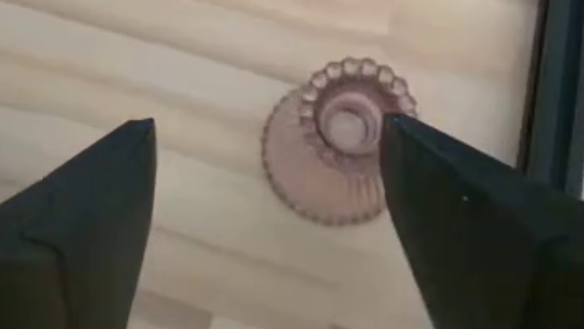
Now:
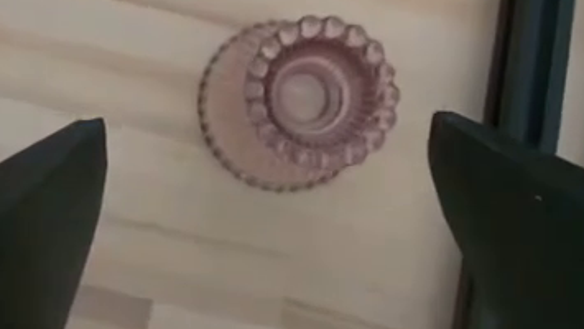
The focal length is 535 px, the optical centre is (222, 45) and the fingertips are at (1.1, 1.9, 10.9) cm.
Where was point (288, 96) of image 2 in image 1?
[336, 129]
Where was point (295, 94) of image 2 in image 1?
[341, 129]
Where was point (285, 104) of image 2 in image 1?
[333, 134]
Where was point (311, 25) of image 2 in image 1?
[351, 64]
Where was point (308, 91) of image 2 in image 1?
[352, 127]
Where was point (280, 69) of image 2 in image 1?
[328, 102]
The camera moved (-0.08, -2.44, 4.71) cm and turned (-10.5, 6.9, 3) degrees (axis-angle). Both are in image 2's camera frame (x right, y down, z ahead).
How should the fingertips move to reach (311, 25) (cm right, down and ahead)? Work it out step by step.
In image 1: (351, 64)
Lens distortion: small
With the camera's turn undone = (351, 64) rotated by (10.5, -6.9, -3) degrees = (284, -39)
Shift in y = -39 - 25 = -64 px
Pixels from centre = -39 - 45 = -84 px
Depth = (focal length * move down - pixels from centre * move ahead) / shift = (535 * (-2.44) - (-84) * 4.71) / (-64) = (-1305.4 - (-395.64)) / (-64) = -909.76 / (-64) = 14.2 cm
Right of the camera = (x - centre x) * depth / focal length = (311 - 222) * 14.2 / 535 = 2.4 cm
Down from the camera = (y - centre y) * depth / focal length = (25 - 45) * 14.2 / 535 = -0.5 cm
Offset = (right, down, depth) - fingertips = (2.4, -0.5, 14.2) - (1.1, 1.9, 10.9) = (1.3, -2.4, 3.3) cm
If I closed now, would that point be between the fingertips? no
